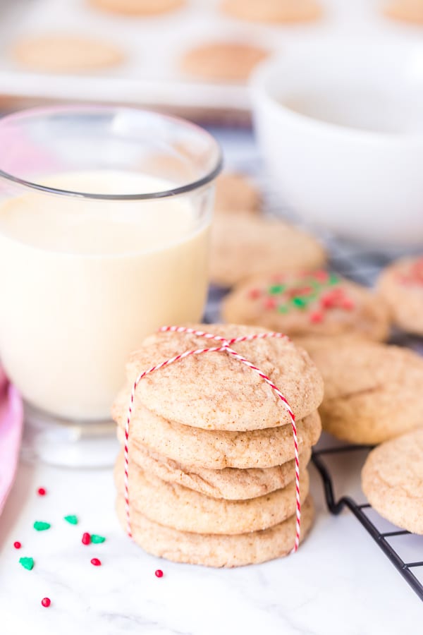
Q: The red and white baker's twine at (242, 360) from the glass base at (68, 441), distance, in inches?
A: 4.2 inches
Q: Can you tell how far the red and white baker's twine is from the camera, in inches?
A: 17.3 inches
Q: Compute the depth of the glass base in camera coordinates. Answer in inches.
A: 19.8 inches
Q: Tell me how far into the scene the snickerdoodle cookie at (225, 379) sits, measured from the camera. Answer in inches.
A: 16.9 inches
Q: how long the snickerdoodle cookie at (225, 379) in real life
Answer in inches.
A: 2.9 inches
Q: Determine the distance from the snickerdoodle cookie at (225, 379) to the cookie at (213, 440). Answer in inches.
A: 1.0 inches
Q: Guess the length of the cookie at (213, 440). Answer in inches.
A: 2.9 inches
